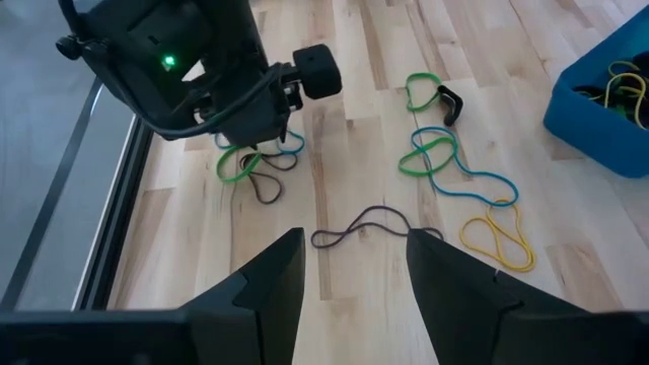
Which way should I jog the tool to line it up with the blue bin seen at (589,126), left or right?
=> Right.
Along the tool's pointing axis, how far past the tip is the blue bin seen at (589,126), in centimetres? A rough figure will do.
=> 23 centimetres.
